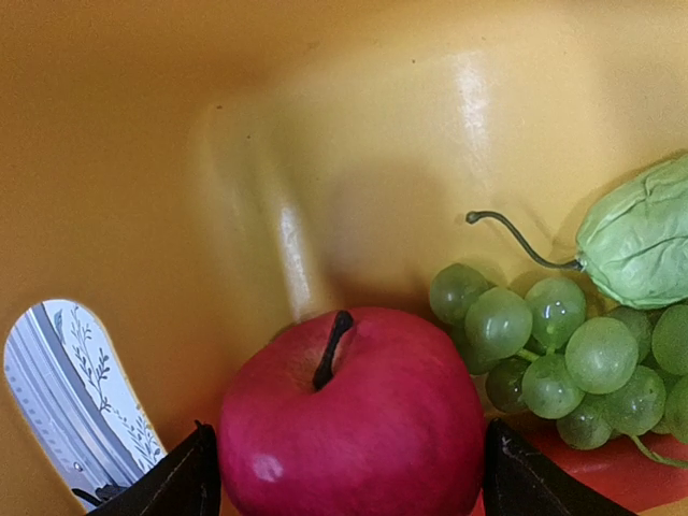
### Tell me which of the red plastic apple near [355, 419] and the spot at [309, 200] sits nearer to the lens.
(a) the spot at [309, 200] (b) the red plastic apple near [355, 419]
(b) the red plastic apple near [355, 419]

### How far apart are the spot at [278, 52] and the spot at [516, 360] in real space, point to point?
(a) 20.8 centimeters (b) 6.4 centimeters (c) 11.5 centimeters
(c) 11.5 centimeters

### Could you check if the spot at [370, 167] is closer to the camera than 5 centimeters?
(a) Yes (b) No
(b) No

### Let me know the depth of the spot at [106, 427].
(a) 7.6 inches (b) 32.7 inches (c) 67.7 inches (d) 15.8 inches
(a) 7.6 inches

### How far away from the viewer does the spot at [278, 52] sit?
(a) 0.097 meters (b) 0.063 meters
(a) 0.097 meters

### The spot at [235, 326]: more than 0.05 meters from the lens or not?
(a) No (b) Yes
(b) Yes

